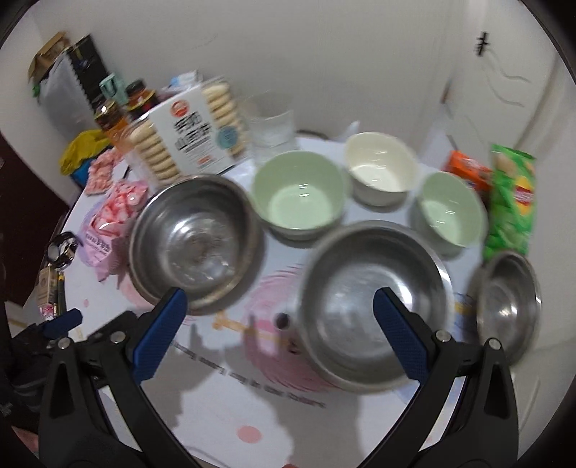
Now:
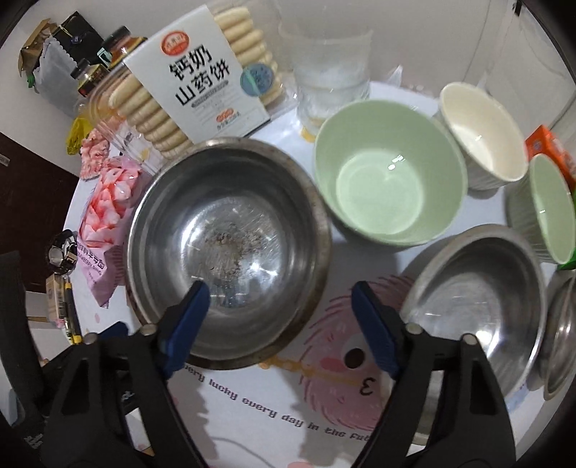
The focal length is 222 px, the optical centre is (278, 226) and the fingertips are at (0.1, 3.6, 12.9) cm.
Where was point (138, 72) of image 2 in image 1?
[155, 124]
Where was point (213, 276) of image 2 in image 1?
[187, 263]
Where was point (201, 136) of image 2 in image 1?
[188, 171]
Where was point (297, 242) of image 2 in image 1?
[242, 242]
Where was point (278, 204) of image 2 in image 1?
[233, 216]
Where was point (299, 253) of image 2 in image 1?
[243, 249]
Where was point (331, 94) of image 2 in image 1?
[270, 149]
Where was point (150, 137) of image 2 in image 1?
[154, 167]
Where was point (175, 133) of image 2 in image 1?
[171, 167]
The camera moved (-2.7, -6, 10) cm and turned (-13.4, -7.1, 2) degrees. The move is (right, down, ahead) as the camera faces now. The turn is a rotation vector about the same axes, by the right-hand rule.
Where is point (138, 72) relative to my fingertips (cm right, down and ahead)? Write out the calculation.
In image 1: (155, 124)
Lens distortion: too large to triangulate
Estimated depth ~ 12.1 cm
Right of the camera ~ -11.5 cm
Down from the camera ~ -12.6 cm
Offset = (right, down, depth) - fingertips = (-11.5, -12.6, 12.1) - (0.1, 3.6, 12.9) = (-11.6, -16.2, -0.8) cm
Between the fingers? no
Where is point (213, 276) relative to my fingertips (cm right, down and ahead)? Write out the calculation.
In image 1: (187, 263)
Lens distortion: small
Corrected for the turn = (187, 263) rotated by (13.4, 7.1, -2) degrees = (219, 213)
Shift in y = 213 - 276 = -63 px
Pixels from centre = 213 - 226 = -13 px
Depth = (focal length * move down - pixels from centre * move ahead) / shift = (222 * (-6) - (-13) * 10) / (-63) = (-1332 - (-130)) / (-63) = -1202 / (-63) = 19.1 cm
Right of the camera ~ -5.8 cm
Down from the camera ~ 4.5 cm
Offset = (right, down, depth) - fingertips = (-5.8, 4.5, 19.1) - (0.1, 3.6, 12.9) = (-5.9, 0.9, 6.2) cm
Between the fingers? no
